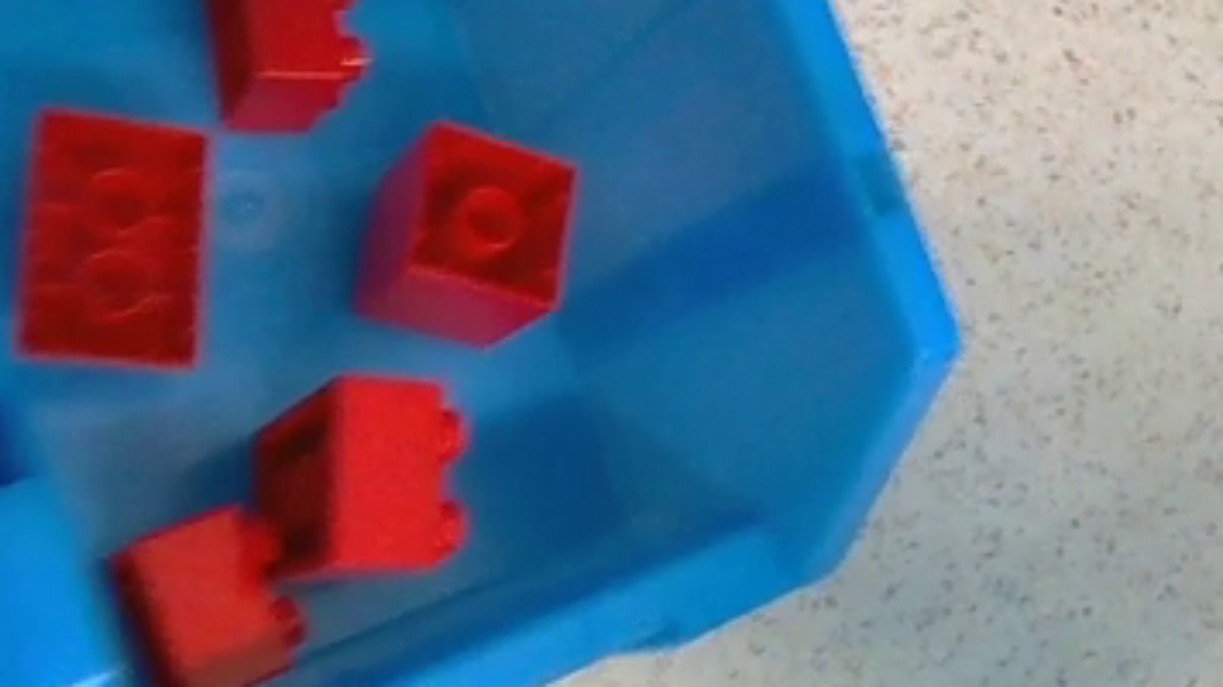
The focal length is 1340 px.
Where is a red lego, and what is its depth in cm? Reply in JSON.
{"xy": [462, 252], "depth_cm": 26.8}
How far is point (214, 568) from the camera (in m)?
0.24
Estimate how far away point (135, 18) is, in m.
0.28
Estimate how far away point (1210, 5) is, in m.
0.47
